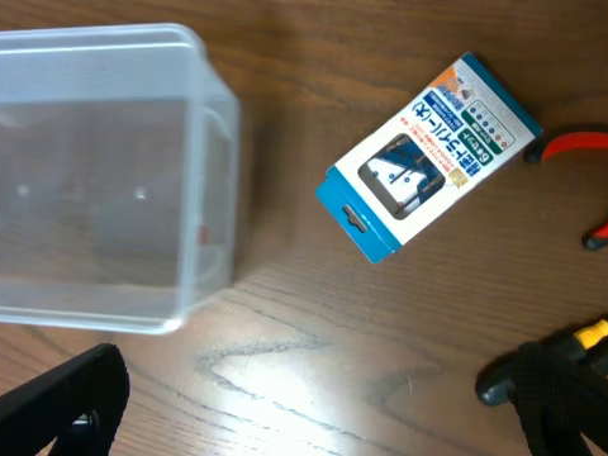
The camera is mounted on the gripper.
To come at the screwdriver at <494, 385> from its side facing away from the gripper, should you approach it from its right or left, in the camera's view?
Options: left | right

right

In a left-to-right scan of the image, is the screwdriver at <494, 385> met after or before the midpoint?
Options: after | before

after

